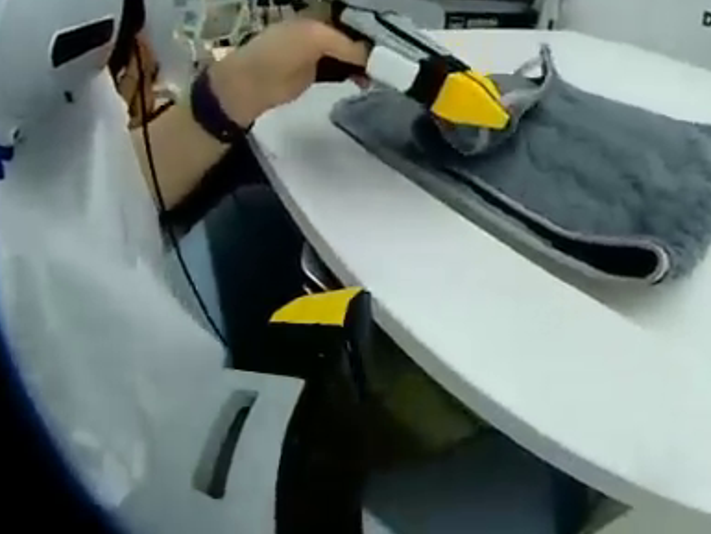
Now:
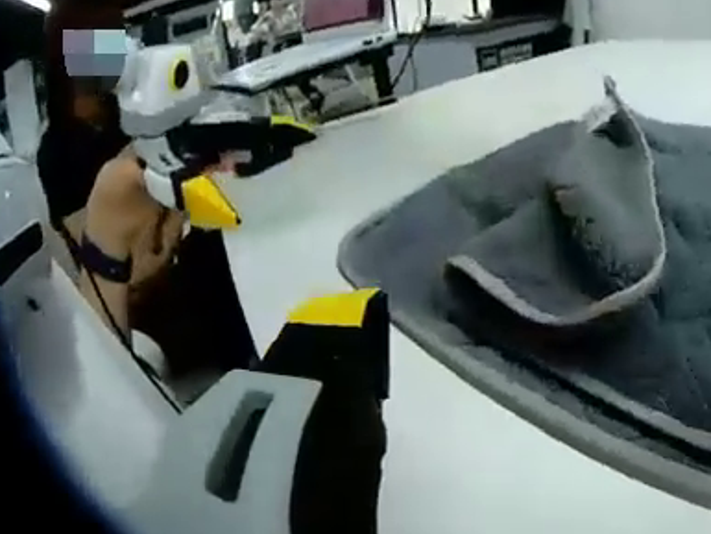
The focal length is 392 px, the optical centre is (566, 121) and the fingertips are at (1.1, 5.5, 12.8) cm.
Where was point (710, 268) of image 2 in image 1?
[568, 151]
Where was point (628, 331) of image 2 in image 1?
[507, 163]
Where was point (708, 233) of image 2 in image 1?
[575, 137]
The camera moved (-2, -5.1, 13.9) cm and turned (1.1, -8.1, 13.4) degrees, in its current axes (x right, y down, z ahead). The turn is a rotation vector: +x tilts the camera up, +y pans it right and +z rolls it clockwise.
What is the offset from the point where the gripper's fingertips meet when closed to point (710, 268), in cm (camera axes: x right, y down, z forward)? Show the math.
Same point in image 1: (568, 151)
Lens distortion: too large to triangulate
Depth by eye ≈ 18.6 cm
Right of the camera ≈ 7.5 cm
Down from the camera ≈ 7.7 cm
Offset = (right, down, depth) - fingertips = (7.5, 7.7, 18.6) - (1.1, 5.5, 12.8) = (6.4, 2.2, 5.8) cm
Would the fingertips close on that exact spot? no
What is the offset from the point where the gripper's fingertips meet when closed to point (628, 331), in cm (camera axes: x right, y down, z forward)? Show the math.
Same point in image 1: (507, 163)
Lens distortion: too large to triangulate
Depth by eye ≈ 15.9 cm
Right of the camera ≈ 2.8 cm
Down from the camera ≈ 9.6 cm
Offset = (right, down, depth) - fingertips = (2.8, 9.6, 15.9) - (1.1, 5.5, 12.8) = (1.7, 4.1, 3.1) cm
Would the fingertips close on that exact spot? no
